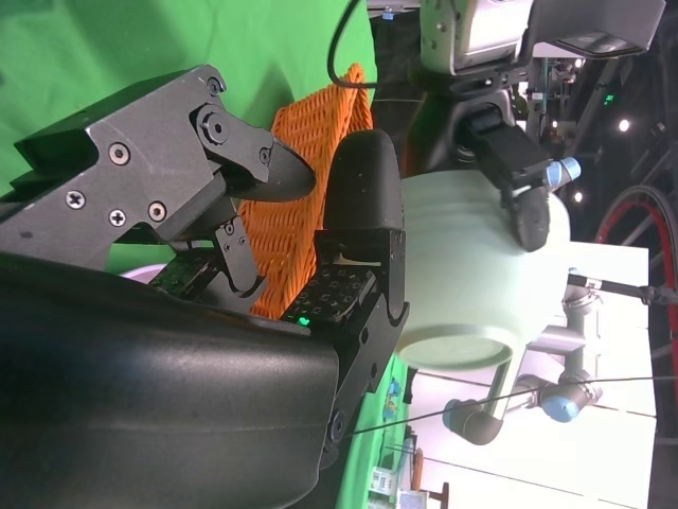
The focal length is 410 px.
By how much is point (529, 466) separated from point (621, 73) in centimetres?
459.3

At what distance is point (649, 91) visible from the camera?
3933 millimetres

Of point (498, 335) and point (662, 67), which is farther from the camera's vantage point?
point (662, 67)

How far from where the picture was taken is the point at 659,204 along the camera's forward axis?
373.1cm

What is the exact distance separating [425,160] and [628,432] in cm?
180.8

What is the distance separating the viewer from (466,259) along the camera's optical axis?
0.927 ft

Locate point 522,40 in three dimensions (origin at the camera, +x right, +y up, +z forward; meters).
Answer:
(0.119, 0.142, 0.273)

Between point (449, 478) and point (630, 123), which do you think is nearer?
point (449, 478)

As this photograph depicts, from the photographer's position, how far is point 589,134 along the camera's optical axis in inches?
196.04

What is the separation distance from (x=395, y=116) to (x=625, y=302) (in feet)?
4.502

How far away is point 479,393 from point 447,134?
1.674m

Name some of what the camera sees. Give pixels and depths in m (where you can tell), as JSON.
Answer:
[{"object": "basket", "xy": [307, 202]}, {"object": "tipped bowl", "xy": [477, 276], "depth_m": 0.283}]

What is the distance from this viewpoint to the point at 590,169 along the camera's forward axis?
4.987 metres

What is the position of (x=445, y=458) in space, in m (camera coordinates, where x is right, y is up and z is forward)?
(0.422, -0.857, 1.709)

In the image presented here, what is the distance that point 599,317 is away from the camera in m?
1.561

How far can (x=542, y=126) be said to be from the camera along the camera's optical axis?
5177 millimetres

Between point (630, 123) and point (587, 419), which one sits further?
point (630, 123)

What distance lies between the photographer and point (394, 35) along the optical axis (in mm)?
1134
